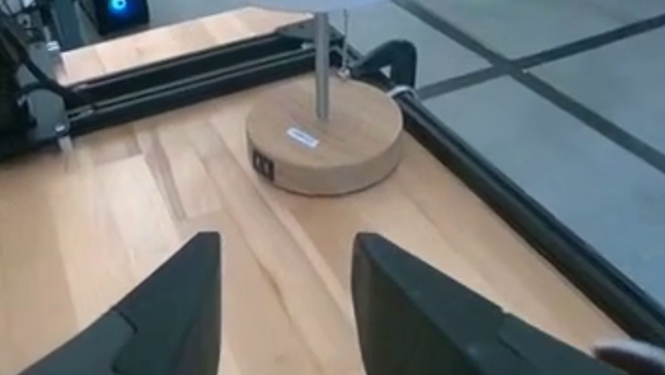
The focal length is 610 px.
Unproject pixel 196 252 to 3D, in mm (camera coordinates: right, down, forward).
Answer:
(-22, 10, 94)

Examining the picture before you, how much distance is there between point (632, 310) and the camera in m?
0.423

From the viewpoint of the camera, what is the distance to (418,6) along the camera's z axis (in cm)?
259.8

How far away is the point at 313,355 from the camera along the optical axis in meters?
0.400

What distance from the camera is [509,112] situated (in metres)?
2.030

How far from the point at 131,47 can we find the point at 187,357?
0.664m

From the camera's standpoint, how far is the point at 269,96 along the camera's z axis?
565 mm

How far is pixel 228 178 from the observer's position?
1.731 feet

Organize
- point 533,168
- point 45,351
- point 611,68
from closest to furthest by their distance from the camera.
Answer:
point 45,351 → point 533,168 → point 611,68

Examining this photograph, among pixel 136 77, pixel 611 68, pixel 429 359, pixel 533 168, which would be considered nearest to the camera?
pixel 429 359

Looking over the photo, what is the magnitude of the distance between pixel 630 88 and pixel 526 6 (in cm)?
63.4

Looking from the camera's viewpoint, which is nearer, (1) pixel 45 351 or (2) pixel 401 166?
(1) pixel 45 351

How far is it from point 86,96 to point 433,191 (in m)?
0.343

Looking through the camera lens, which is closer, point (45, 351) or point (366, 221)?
point (45, 351)

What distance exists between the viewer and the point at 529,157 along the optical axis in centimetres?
186.0

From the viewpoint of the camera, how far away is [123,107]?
0.571 meters

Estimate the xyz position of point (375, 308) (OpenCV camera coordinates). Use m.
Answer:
(0.006, 0.018, 0.095)

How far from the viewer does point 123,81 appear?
1.964ft

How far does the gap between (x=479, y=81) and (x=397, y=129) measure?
171.2cm

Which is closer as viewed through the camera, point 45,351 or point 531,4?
point 45,351

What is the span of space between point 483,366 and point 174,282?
0.040 m

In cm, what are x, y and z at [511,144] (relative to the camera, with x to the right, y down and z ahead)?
(51.4, -12.8, 190.3)

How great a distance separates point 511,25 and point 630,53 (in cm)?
41.3
